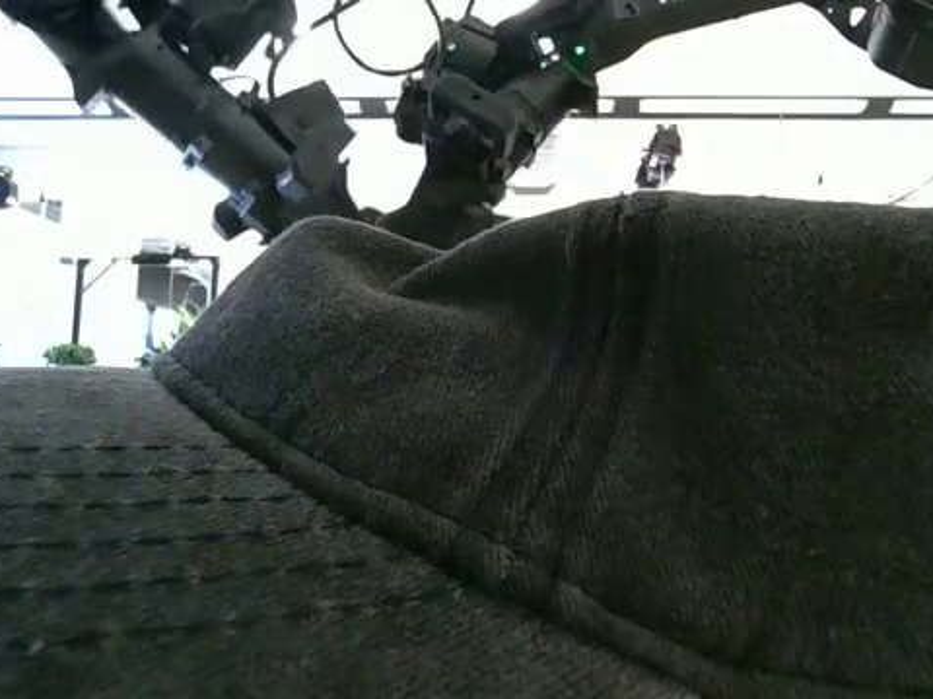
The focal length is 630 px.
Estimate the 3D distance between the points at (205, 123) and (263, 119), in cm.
4.2
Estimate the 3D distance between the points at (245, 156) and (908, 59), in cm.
47.7
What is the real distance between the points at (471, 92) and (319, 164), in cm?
11.6
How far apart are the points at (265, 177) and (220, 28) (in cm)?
9.7
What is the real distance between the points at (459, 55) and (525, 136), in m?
0.105
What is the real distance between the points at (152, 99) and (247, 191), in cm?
7.7
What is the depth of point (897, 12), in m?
0.432
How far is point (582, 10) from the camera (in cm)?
50.5
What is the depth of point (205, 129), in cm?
41.9
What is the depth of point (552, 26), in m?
0.513
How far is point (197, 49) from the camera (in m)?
0.442
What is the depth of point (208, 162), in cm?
43.3
